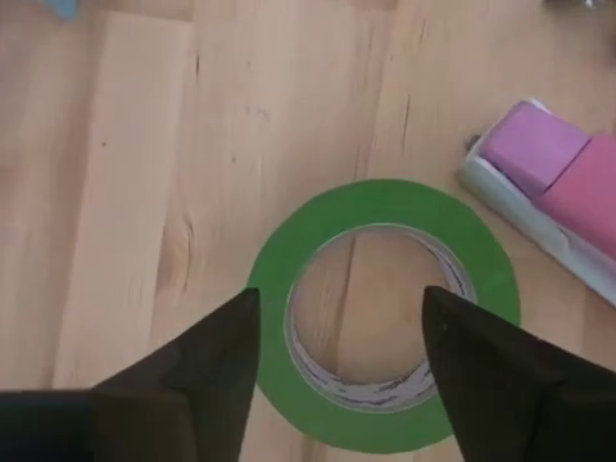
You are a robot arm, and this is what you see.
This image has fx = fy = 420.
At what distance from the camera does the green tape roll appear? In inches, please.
7.0 inches
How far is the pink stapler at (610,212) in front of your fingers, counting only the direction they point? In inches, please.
1.6 inches
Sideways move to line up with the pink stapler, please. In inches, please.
right: 3.7 inches
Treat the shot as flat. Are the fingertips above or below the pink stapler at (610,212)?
below
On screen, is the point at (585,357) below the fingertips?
yes
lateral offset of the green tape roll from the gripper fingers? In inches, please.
right: 0.7 inches
